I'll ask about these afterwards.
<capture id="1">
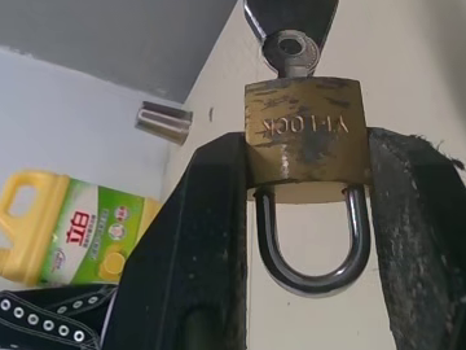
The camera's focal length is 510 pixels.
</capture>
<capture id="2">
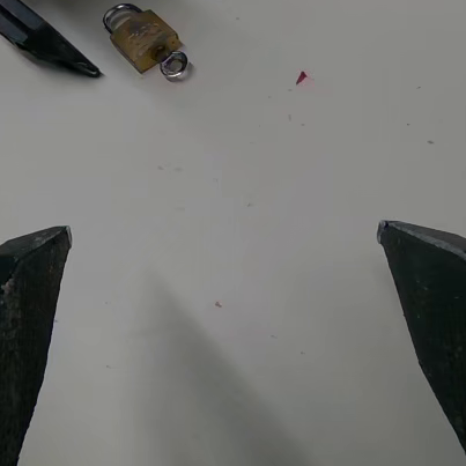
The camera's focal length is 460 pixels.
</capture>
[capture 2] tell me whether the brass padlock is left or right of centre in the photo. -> Left.
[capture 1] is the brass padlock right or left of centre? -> Right.
